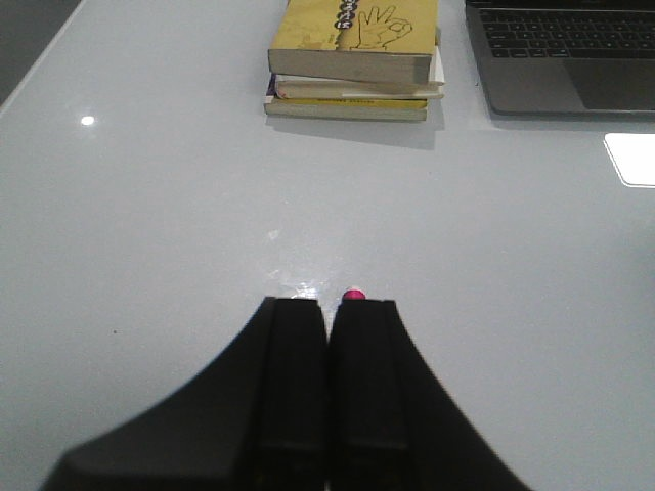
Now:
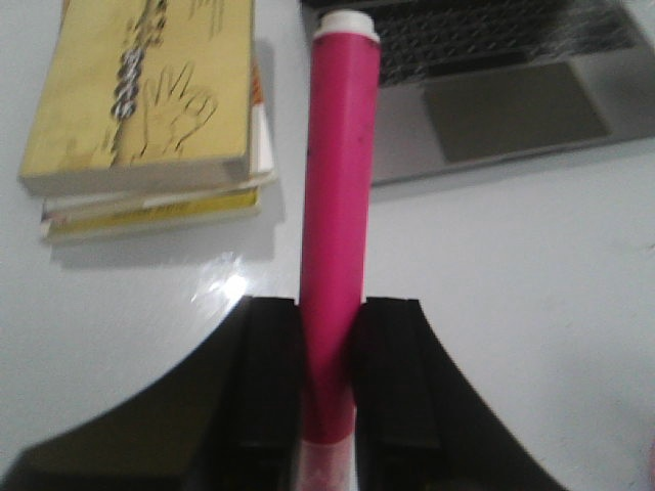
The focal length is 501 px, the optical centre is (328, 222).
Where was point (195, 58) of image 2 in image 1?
[398, 3]
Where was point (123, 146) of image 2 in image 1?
[343, 42]
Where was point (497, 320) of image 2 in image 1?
[623, 213]
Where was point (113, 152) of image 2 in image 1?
[336, 44]
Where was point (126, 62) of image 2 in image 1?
[346, 1]
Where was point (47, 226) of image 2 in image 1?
[271, 97]
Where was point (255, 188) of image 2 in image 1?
[425, 99]
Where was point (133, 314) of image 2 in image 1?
[323, 164]
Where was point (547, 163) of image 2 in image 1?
out of view
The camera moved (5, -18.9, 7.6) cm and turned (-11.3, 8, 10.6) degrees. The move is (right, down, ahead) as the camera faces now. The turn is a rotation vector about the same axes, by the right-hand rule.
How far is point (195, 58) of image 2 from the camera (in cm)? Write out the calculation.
In image 1: (398, 3)
Lens distortion: small
Without the rotation = (398, 3) rotated by (11.3, -8, -10.6) degrees = (276, -130)
Shift in y = -130 - 58 = -188 px
Pixels from centre = -130 - 222 = -352 px
Depth = (focal length * move down - pixels from centre * move ahead) / shift = (501 * (-18.9) - (-352) * 7.6) / (-188) = (-9468.9 - (-2675.2)) / (-188) = -6793.7 / (-188) = 36.1 cm
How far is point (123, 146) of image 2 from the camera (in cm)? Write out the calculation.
In image 1: (343, 42)
Lens distortion: small
Without the rotation = (343, 42) rotated by (11.3, -8, -10.6) degrees = (224, -75)
Shift in y = -75 - 146 = -221 px
Pixels from centre = -75 - 222 = -297 px
Depth = (focal length * move down - pixels from centre * move ahead) / shift = (501 * (-18.9) - (-297) * 7.6) / (-221) = (-9468.9 - (-2257.2)) / (-221) = -7211.7 / (-221) = 32.6 cm
